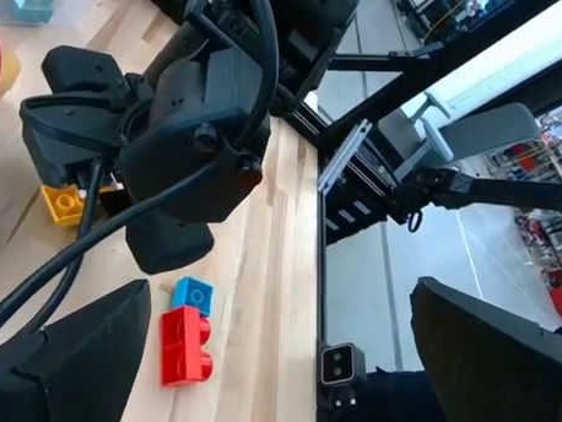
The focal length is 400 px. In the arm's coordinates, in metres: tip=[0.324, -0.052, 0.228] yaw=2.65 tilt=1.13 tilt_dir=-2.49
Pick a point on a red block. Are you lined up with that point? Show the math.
Red block: pixel (185, 329)
Going straight down, the gripper lands at: (13, 412)
Gap right in the image ≈ 0.108 m
Gap up in the image ≈ 0.076 m
Image right, in the arm's axes = (cos(yaw), sin(yaw)) = (cos(2.65), sin(2.65)) = (-0.882, 0.472)
Image up, in the arm's axes = (-sin(yaw), cos(yaw)) = (-0.472, -0.882)
Move = gap right × image right + gap up × image up = 0.108 × (-0.882, 0.472) + 0.076 × (-0.472, -0.882) = (-0.131, -0.016) m
New position = tip + move = (0.324, -0.052) + (-0.131, -0.016) = (0.193, -0.068) m
Length of the move = √((-0.131)² + (-0.016)²) = 0.132 m
Lined up (within 0.02 m)? 0.132 ≥ 0.02, so no
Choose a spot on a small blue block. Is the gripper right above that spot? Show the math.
Small blue block: pixel (194, 290)
Going straight down, the gripper lands at: (13, 412)
Gap right in the image ≈ 0.125 m
Gap up in the image ≈ 0.123 m
Image right, in the arm's axes = (cos(yaw), sin(yaw)) = (cos(2.65), sin(2.65)) = (-0.882, 0.472)
Image up, in the arm's axes = (-sin(yaw), cos(yaw)) = (-0.472, -0.882)
Move = gap right × image right + gap up × image up = 0.125 × (-0.882, 0.472) + 0.123 × (-0.472, -0.882) = (-0.168, -0.049) m
New position = tip + move = (0.324, -0.052) + (-0.168, -0.049) = (0.156, -0.101) m
Length of the move = √((-0.168)² + (-0.049)²) = 0.175 m
Lined up (within 0.02 m)? 0.175 ≥ 0.02, so no
